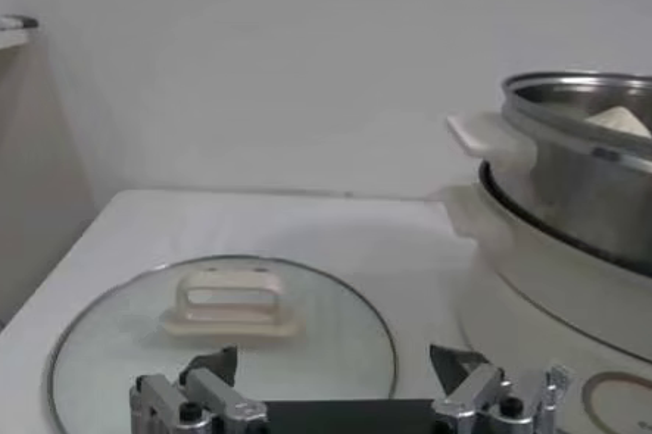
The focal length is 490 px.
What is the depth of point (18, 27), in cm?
57.5
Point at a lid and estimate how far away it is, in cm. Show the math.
Location: (262, 305)
Edges: (48, 395), (371, 305)
Apparent size = sqrt((371 - 48)^2 + (395 - 305)^2) = 335 px
Real size ≈ 28.4 cm
Depth = focal length * real size / apparent size = 490 * 28.4 / 335 = 41.5 cm
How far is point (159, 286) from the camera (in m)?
0.483
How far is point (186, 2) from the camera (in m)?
0.597
